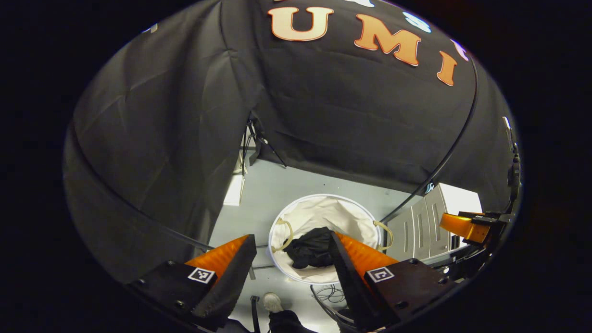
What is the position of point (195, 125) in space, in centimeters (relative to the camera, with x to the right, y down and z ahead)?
(-47.8, -22.8, 59.7)

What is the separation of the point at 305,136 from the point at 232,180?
0.632m

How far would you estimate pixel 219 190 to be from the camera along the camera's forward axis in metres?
0.882

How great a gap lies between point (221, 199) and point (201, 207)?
199 mm

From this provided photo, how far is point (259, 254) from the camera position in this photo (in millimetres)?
707

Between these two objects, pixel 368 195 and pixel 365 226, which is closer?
pixel 365 226

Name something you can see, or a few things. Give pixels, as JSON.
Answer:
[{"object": "round white laundry hamper", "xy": [321, 206]}, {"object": "dark garment", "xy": [312, 247]}]

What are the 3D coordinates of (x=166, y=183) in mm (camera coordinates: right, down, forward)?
(-549, 79, 479)

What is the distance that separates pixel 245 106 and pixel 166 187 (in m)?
0.699

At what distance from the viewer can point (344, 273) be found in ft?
0.288

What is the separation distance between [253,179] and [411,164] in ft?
3.804

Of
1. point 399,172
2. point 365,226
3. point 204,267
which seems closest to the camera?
point 204,267

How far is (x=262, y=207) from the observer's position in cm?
96.7

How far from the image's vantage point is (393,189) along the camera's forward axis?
42.52 inches

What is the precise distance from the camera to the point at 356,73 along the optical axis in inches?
23.90

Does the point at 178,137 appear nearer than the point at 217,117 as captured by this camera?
Yes

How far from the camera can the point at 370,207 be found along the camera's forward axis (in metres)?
1.079

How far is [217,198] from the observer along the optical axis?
87.4 cm
